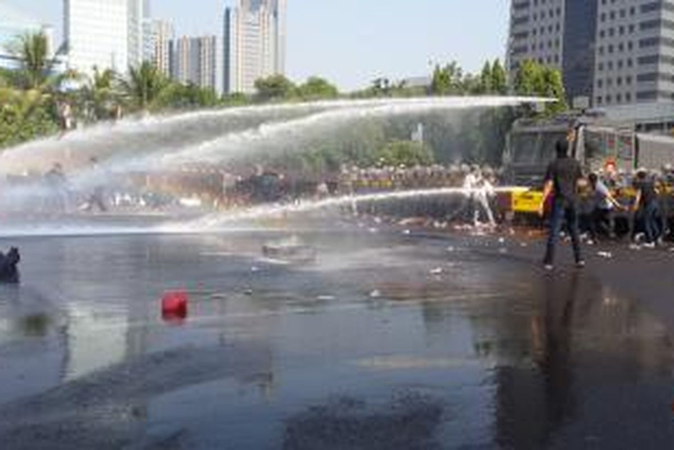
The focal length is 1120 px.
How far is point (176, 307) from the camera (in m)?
10.742
